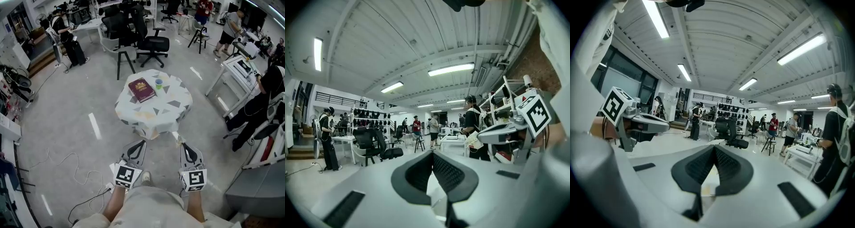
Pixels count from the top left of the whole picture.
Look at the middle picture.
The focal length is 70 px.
Input: Which one is less deep in the scene, the spot at (422,49) or the spot at (371,65)?
Output: spot at (422,49)
Input: Which one is less deep in the scene, the spot at (415,72) or the spot at (440,104)?
Output: spot at (415,72)
Input: Estimate the camera's range to the spot at (442,81). [m] Digits only.
Output: 2.82
Input: What's the length of the vector from the spot at (424,77) to the spot at (442,81) (m)? Digits only.
Output: 0.79
Input: What's the z-distance of the spot at (368,129) from the camera (m)? Digits only.
Output: 2.51
Input: Range to the spot at (424,77) (m)? Digits only.
Output: 2.51
